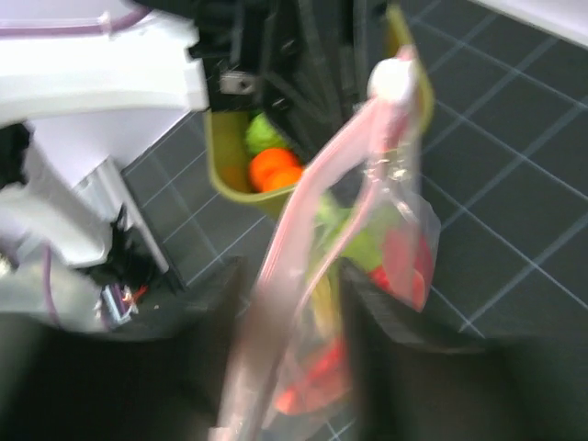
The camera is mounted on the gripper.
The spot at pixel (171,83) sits 26 cm from the camera.
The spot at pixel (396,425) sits 7 cm from the camera.
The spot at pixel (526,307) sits 42 cm from the camera.
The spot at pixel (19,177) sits 34 cm from the camera.
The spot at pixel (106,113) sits 72 cm from the camera.
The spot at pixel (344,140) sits 14 cm from the camera.
